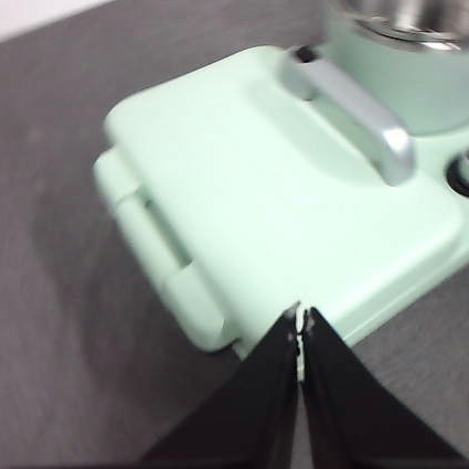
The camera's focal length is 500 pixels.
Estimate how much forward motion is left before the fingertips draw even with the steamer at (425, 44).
about 25.4 cm
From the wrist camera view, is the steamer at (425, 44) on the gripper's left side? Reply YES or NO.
NO
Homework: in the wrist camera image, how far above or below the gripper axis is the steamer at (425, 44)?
up: 5.4 cm
